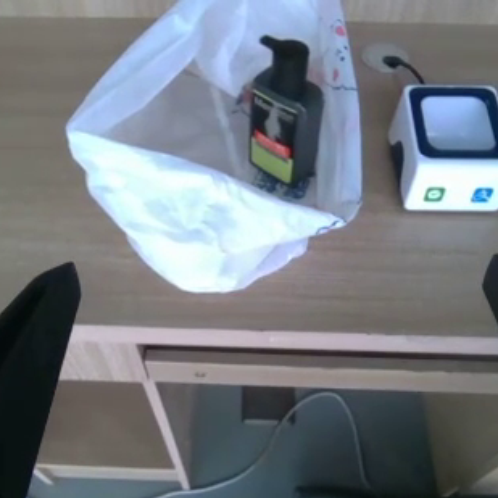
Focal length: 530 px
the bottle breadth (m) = 0.066
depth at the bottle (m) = 0.455
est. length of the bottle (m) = 0.128
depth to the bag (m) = 0.393
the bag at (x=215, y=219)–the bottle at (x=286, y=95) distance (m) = 0.145
